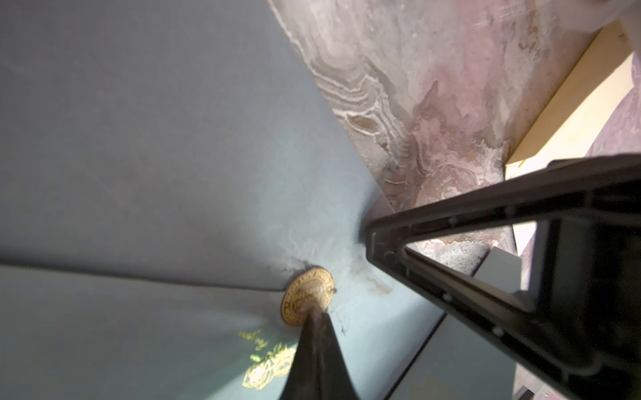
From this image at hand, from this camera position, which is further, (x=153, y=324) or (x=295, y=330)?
(x=295, y=330)

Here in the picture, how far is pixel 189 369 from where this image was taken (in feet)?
0.244

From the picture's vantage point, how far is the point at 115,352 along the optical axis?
0.203 feet

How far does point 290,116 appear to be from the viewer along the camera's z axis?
7.0 centimetres

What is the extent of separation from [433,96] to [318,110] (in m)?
0.059

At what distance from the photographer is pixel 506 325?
0.069 m

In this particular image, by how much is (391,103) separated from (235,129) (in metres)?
0.060

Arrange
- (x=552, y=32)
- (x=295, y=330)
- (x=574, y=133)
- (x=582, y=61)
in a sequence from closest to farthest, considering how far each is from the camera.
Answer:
(x=295, y=330)
(x=552, y=32)
(x=582, y=61)
(x=574, y=133)

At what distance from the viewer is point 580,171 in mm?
61

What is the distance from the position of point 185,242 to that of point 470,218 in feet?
0.290

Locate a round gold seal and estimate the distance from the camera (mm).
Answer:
(307, 295), 92 mm

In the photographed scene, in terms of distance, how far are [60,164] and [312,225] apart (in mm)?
67

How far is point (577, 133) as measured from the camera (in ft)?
0.654

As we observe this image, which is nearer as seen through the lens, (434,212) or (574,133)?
(434,212)

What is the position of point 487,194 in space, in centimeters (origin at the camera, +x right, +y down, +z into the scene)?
(5.3, -0.1, 7.1)

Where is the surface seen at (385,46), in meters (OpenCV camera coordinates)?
(0.025, -0.051, 0.081)

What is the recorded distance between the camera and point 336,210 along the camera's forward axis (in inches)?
3.48

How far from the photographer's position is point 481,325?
74 millimetres
